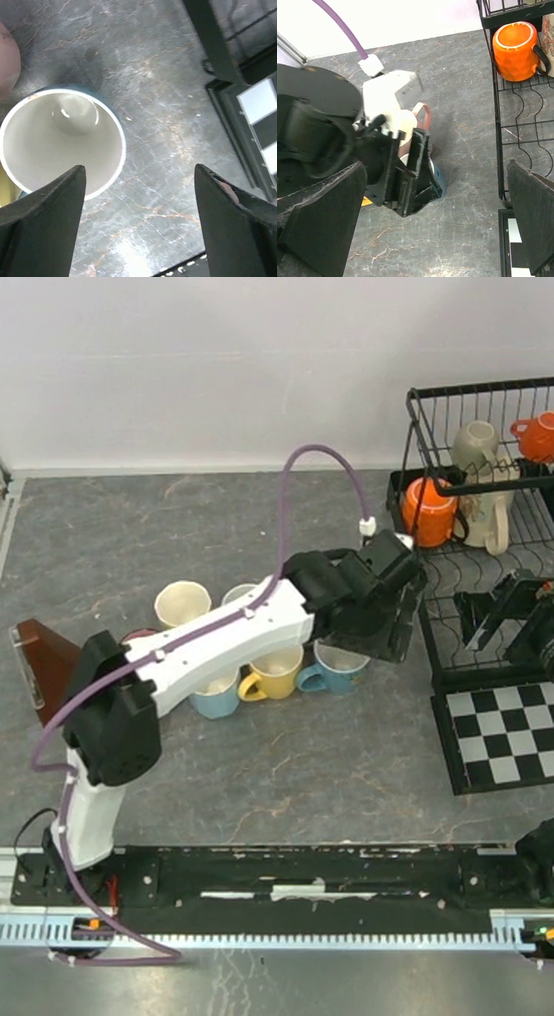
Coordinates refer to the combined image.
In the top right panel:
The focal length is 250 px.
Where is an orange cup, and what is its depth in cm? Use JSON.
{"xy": [515, 49], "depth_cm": 45.6}
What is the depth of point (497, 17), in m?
0.314
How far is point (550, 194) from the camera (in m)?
0.093
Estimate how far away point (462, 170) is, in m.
0.507
